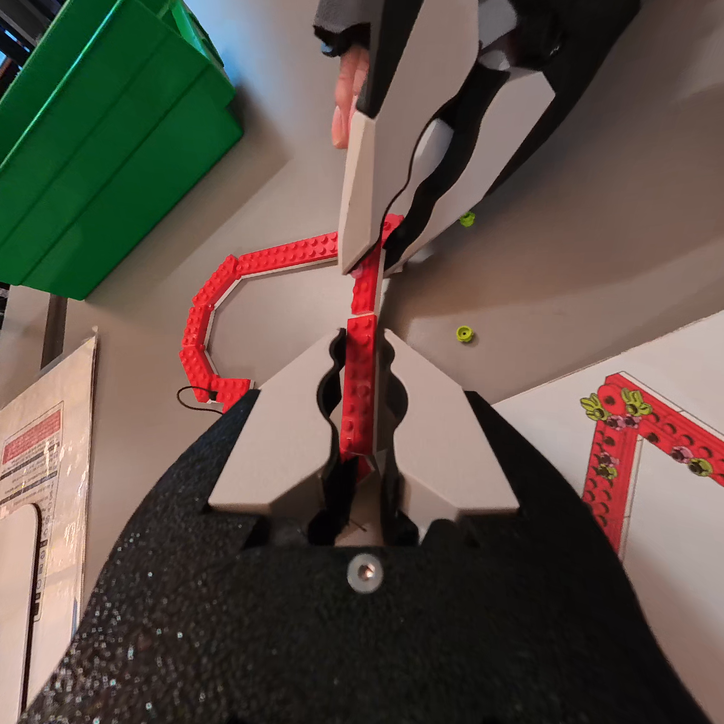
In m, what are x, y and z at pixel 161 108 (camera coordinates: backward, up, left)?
(-0.242, 0.202, 0.159)

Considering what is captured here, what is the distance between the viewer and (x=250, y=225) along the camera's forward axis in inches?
9.61

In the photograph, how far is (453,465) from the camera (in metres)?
0.07

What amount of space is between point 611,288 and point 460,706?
14.2 centimetres

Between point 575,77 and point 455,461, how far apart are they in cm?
14.9

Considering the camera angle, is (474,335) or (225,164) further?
(225,164)

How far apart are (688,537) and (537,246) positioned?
4.68 inches

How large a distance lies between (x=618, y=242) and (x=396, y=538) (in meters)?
0.16

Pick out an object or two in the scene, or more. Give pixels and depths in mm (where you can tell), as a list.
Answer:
- clear printed bag (42, 470)
- green bin (98, 155): 248 mm
- instruction sheet (647, 450): 104 mm
- grey counter (548, 275): 134 mm

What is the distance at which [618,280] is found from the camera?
12.2cm

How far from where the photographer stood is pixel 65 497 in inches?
10.13

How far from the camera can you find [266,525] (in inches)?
2.44

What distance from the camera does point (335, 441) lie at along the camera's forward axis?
0.255 ft

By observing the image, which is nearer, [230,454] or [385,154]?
[230,454]

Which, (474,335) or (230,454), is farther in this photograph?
(474,335)

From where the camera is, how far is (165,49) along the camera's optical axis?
216 mm

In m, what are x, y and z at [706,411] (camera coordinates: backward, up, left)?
(-0.100, -0.016, -0.113)

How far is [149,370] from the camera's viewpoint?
254mm
